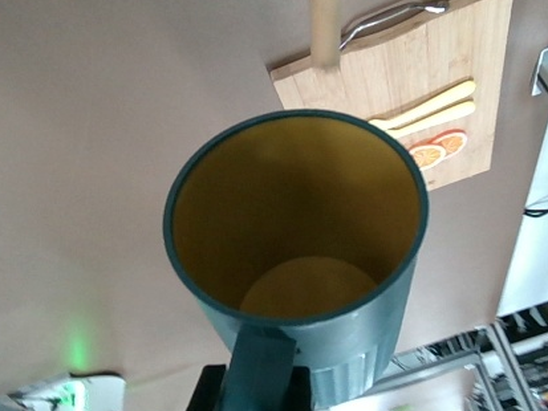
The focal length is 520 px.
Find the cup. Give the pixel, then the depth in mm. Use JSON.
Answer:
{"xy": [297, 230], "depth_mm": 231}

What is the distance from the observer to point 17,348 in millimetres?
923

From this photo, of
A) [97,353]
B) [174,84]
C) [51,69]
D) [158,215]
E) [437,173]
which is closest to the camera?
[51,69]

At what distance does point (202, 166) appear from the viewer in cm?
18.0

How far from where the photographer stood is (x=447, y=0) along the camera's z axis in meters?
0.483

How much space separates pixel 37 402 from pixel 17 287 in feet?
1.705

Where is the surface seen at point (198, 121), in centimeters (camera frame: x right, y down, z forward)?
(-7.9, -8.8, 54.6)

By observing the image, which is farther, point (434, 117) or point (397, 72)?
point (434, 117)

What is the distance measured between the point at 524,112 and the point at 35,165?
600 millimetres

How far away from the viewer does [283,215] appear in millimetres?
220

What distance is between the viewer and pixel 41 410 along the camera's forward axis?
1.127 metres

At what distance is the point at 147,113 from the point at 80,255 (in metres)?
0.287

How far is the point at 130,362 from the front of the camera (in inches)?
44.49

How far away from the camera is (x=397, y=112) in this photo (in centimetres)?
58.2

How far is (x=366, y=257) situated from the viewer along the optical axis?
0.230 meters

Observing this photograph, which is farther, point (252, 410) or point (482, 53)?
point (482, 53)

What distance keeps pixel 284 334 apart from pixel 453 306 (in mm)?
1337

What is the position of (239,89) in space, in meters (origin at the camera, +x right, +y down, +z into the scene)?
(-0.035, -0.117, 0.523)
